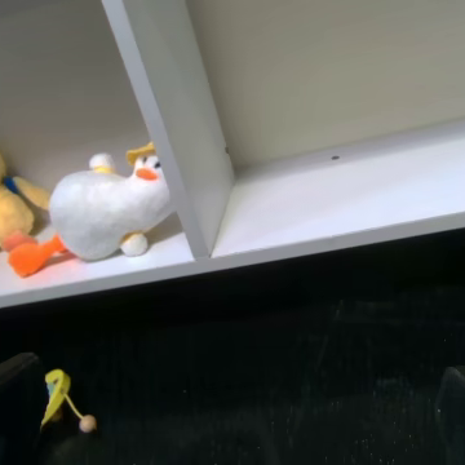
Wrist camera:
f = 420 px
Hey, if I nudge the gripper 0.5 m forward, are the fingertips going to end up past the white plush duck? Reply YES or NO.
YES
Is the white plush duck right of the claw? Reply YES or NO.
NO
